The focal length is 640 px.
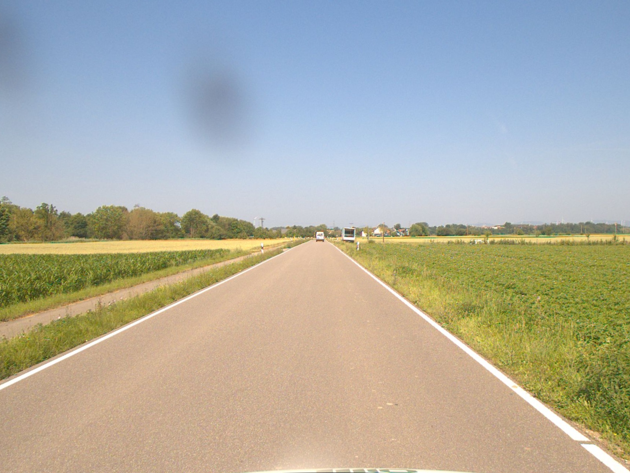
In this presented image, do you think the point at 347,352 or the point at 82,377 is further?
the point at 347,352

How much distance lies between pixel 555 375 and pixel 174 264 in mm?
34142

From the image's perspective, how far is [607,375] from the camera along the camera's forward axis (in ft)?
18.3

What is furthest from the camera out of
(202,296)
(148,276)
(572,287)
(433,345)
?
(148,276)

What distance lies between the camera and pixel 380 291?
1760 cm

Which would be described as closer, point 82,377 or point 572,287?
point 82,377

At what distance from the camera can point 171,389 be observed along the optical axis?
6539 millimetres

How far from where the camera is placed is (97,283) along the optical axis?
25988 millimetres

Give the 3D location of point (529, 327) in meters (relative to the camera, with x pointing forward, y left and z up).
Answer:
(9.43, -3.21, -1.30)

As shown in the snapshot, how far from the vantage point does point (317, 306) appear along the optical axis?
13620mm

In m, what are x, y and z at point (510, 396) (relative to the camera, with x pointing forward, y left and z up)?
(6.23, -1.93, -1.50)

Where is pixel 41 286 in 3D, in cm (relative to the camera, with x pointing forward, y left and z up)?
(2074, 879, -154)

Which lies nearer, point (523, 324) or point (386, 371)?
point (386, 371)

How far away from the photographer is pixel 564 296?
16.6 m

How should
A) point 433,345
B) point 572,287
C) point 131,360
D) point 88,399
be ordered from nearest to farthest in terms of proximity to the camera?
point 88,399 → point 131,360 → point 433,345 → point 572,287

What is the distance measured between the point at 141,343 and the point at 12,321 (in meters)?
7.92

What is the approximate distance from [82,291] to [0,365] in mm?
15451

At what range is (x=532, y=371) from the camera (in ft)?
22.9

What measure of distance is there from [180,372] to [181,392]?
3.04ft

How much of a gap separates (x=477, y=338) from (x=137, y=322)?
6508 mm

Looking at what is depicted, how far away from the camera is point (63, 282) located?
22825 mm

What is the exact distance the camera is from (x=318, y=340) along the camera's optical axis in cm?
928

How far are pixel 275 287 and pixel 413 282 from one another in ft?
13.6
